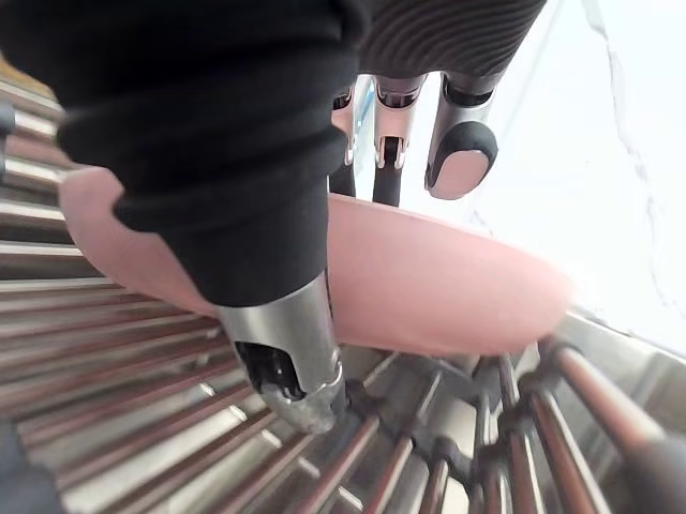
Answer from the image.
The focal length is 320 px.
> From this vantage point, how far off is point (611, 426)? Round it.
0.08 m.
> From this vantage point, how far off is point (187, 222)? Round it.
0.05 m.
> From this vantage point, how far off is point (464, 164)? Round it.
0.11 m.
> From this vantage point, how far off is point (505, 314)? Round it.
0.10 m.
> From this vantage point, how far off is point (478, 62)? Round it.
0.08 m.
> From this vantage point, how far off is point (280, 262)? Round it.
0.06 m.
